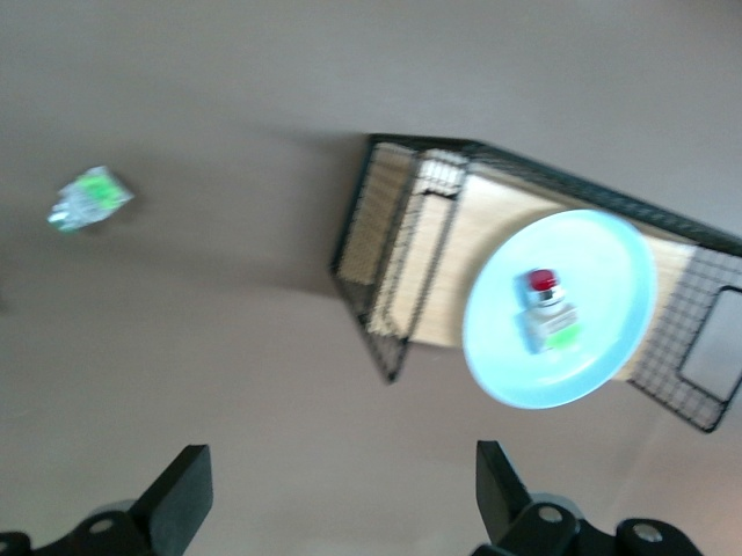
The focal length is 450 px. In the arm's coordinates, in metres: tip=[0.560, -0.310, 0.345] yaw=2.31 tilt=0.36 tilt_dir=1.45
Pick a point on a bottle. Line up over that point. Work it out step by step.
Bottle: pixel (546, 302)
Spot straight below the gripper: (287, 231)
Offset right in the picture ≈ 0.194 m
Offset up in the picture ≈ -0.029 m
Picture right, in the arm's axes = (cos(yaw), sin(yaw)) = (cos(2.31), sin(2.31)) = (-0.674, 0.739)
Picture up, in the arm's axes = (-sin(yaw), cos(yaw)) = (-0.739, -0.674)
Move = offset right × picture right + offset up × picture up = 0.194 × (-0.674, 0.739) + (-0.029) × (-0.739, -0.674) = (-0.109, 0.163) m
Goal = tip + move = (0.560, -0.310) + (-0.109, 0.163) = (0.451, -0.147) m
Length of the move = √((-0.109)² + 0.163²) = 0.196 m
Already lined up (within 0.02 m)? 0.196 ≥ 0.02, so no
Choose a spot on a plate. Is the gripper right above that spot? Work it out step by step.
Plate: pixel (608, 272)
Spot straight below the gripper: (287, 231)
Offset right in the picture ≈ 0.272 m
Offset up in the picture ≈ -0.019 m
Picture right, in the arm's axes = (cos(yaw), sin(yaw)) = (cos(2.31), sin(2.31)) = (-0.674, 0.739)
Picture up, in the arm's axes = (-sin(yaw), cos(yaw)) = (-0.739, -0.674)
Move = offset right × picture right + offset up × picture up = 0.272 × (-0.674, 0.739) + (-0.019) × (-0.739, -0.674) = (-0.169, 0.214) m
Goal = tip + move = (0.560, -0.310) + (-0.169, 0.214) = (0.391, -0.096) m
Length of the move = √((-0.169)² + 0.214²) = 0.273 m
Lined up (within 0.02 m)? 0.273 ≥ 0.02, so no
